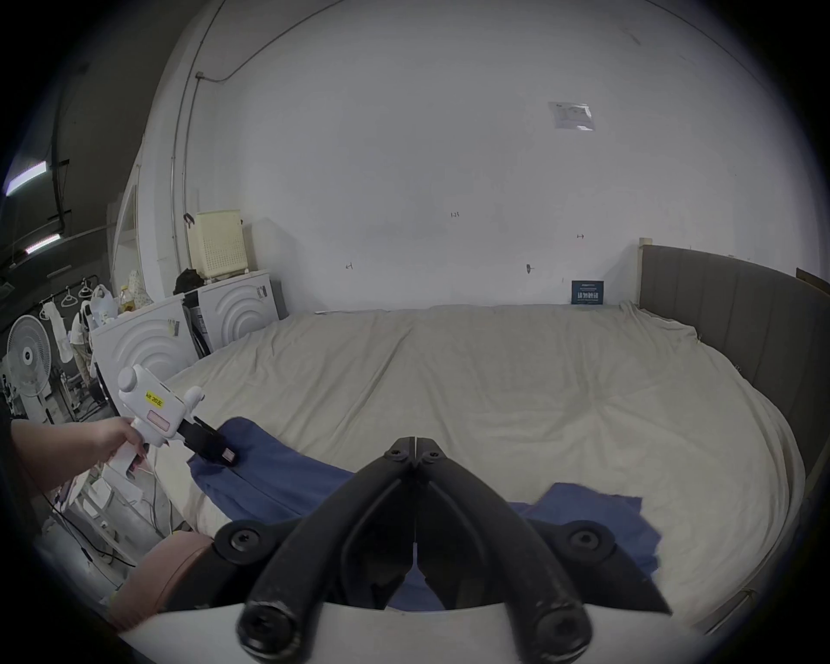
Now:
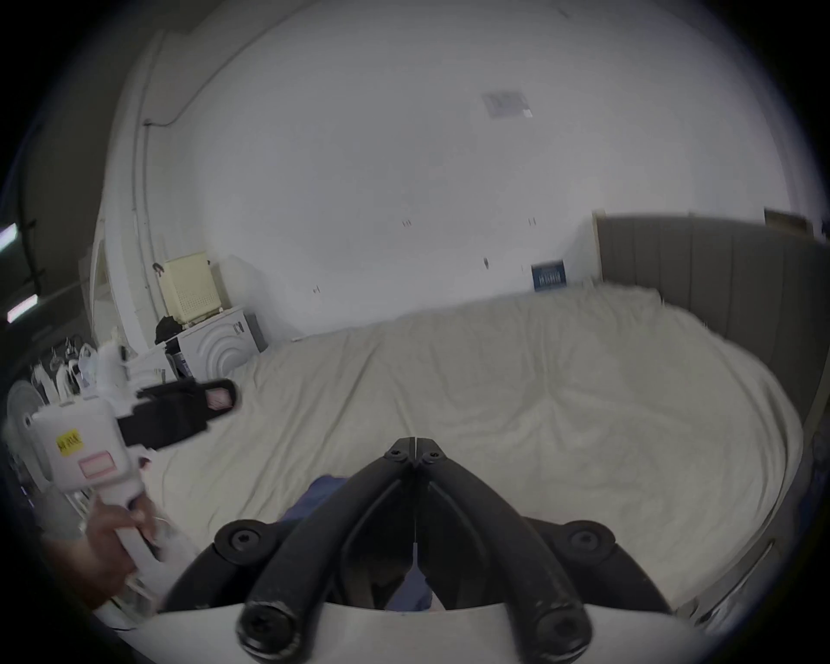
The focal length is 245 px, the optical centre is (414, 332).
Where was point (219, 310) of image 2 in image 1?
[245, 271]
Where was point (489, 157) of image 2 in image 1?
[542, 166]
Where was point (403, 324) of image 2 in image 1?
[433, 314]
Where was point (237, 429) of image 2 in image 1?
[248, 394]
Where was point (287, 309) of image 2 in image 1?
[314, 281]
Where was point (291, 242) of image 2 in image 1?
[330, 215]
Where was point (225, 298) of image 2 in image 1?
[252, 260]
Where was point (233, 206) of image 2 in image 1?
[275, 171]
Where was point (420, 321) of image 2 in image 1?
[451, 314]
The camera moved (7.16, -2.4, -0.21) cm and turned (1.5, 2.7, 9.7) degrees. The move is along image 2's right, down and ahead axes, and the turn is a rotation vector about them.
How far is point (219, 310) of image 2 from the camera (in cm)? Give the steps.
Match in image 1: (245, 271)
Lens distortion: too large to triangulate
Depth ≈ 143.6 cm
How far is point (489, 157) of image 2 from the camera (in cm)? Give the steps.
Match in image 1: (542, 166)
Lens distortion: too large to triangulate
Depth ≈ 95.9 cm
